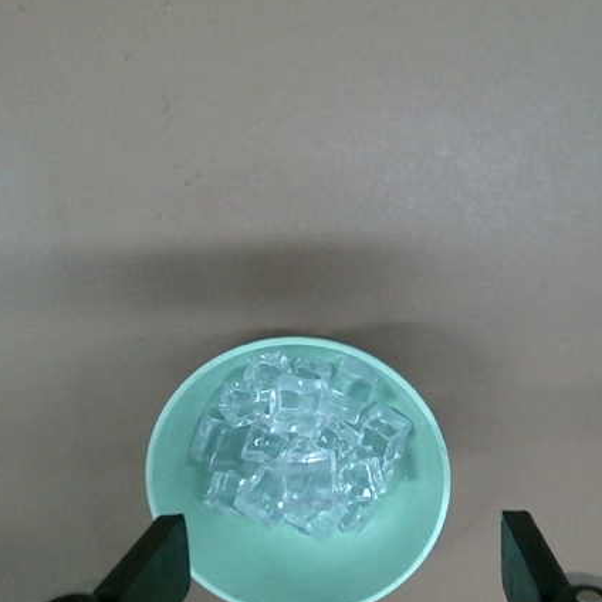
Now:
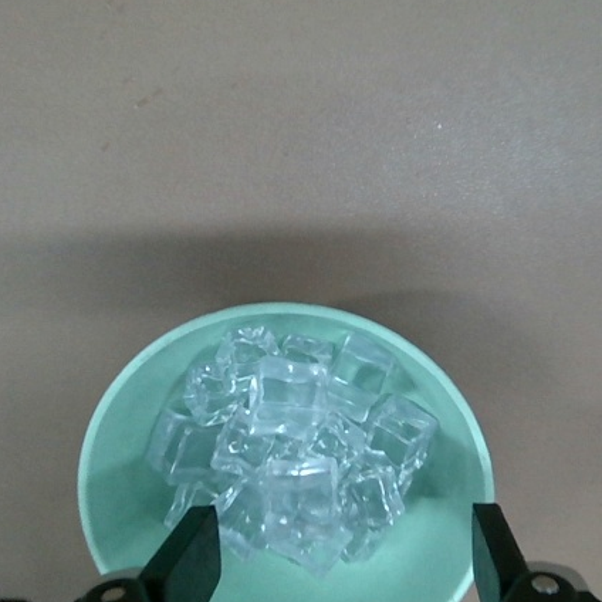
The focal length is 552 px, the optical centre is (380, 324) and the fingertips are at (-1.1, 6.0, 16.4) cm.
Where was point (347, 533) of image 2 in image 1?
[343, 508]
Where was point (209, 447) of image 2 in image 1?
[239, 443]
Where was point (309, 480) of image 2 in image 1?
[314, 466]
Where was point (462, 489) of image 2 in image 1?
[429, 474]
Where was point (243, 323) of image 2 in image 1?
[264, 350]
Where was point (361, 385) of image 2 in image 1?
[353, 396]
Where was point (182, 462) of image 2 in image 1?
[218, 454]
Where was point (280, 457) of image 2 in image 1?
[292, 450]
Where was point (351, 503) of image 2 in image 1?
[346, 484]
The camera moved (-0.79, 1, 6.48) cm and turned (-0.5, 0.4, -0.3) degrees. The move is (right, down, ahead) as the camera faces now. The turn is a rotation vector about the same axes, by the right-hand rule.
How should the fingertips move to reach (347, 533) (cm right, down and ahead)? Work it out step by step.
In image 1: (343, 508)
Lens distortion: small
With the camera's turn undone = (343, 508) rotated by (0.5, -0.4, 0.3) degrees = (338, 503)
Shift in y = 503 - 533 = -30 px
Pixels from centre = 503 - 324 = 179 px
Depth = (focal length · move down - pixels from centre · move ahead) / shift = (552 · 1 - 179 · 6.48) / (-30) = (552 - 1159.92) / (-30) = -607.92 / (-30) = 20.3 cm
Right of the camera = (x - centre x) · depth / focal length = (347 - 380) · 20.3 / 552 = -1.2 cm
Down from the camera = (y - centre y) · depth / focal length = (533 - 324) · 20.3 / 552 = 7.7 cm
Offset = (right, down, depth) - fingertips = (-1.2, 7.7, 20.3) - (-1.1, 6.0, 16.4) = (-0.1, 1.7, 3.9) cm
Between the fingers? no
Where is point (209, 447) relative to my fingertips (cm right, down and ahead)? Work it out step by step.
In image 1: (239, 443)
Lens distortion: small
With the camera's turn undone = (239, 443) rotated by (0.5, -0.4, 0.3) degrees = (235, 437)
Shift in x = 235 - 209 = 26 px
Pixels from centre = 235 - 380 = -145 px
Depth = (focal length · move right - pixels from centre · move ahead) / shift = (552 · (-0.79) - (-145) · 6.48) / 26 = (-436.08 - (-939.6)) / 26 = 503.52 / 26 = 19.4 cm
Right of the camera = (x - centre x) · depth / focal length = (209 - 380) · 19.4 / 552 = -6.0 cm
Down from the camera = (y - centre y) · depth / focal length = (447 - 324) · 19.4 / 552 = 4.3 cm
Offset = (right, down, depth) - fingertips = (-6.0, 4.3, 19.4) - (-1.1, 6.0, 16.4) = (-4.9, -1.7, 3.0) cm
Between the fingers? no
